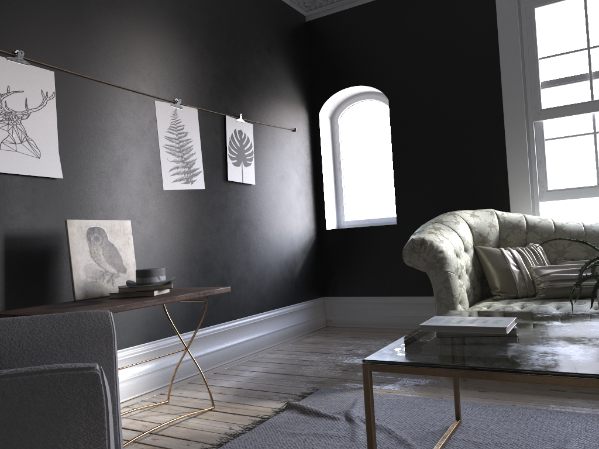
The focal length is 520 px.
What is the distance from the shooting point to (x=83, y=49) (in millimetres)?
3291

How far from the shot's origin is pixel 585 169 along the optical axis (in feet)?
14.8

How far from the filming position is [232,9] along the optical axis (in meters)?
4.71

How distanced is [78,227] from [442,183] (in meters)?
3.54

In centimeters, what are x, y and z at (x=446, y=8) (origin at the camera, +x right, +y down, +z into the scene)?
(144, -223, 511)

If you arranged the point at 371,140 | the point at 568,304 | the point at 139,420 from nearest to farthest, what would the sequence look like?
the point at 139,420, the point at 568,304, the point at 371,140

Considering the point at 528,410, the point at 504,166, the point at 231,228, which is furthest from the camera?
the point at 504,166

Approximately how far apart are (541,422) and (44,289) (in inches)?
108

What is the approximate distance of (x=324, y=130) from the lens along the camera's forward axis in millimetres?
5944

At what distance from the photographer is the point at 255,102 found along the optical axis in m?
4.93

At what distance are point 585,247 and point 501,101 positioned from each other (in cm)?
167

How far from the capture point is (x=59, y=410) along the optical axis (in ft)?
2.26

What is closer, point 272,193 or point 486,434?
point 486,434

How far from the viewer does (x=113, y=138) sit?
11.3ft

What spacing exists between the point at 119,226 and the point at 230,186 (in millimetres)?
1537

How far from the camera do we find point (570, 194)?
4.54m

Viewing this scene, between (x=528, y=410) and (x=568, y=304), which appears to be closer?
(x=528, y=410)

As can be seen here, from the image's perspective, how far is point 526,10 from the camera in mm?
4644

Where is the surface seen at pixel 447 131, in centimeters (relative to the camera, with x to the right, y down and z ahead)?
(146, -102, 512)

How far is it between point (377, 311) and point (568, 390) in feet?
8.56

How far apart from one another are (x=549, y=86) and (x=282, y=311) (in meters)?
3.18

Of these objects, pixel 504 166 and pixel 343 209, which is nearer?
pixel 504 166

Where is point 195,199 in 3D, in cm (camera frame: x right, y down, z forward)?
(-82, -28, 412)
